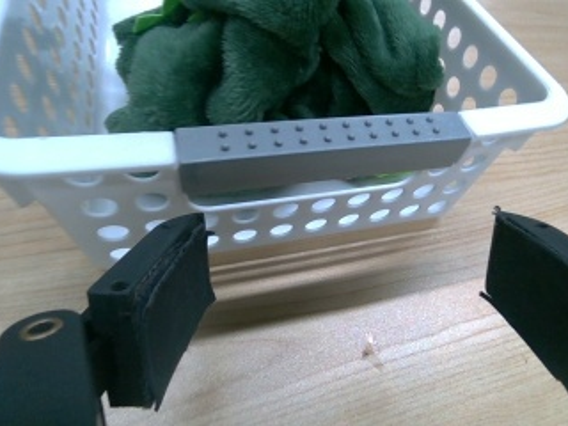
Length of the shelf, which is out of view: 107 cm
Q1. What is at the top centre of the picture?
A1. Fluffy green cloth

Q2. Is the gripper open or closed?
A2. The gripper is open.

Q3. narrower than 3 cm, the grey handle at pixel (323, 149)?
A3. Yes.

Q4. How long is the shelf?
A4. 107 cm

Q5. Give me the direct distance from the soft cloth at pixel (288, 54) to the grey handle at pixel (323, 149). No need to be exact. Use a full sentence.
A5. Going straight from the soft cloth at pixel (288, 54) to the grey handle at pixel (323, 149) covers 5 cm.

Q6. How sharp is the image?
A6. Slightly soft and grainy

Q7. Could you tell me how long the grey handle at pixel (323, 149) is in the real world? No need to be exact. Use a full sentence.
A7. In the real world, the longest dimension of the grey handle at pixel (323, 149) is about 8 cm.

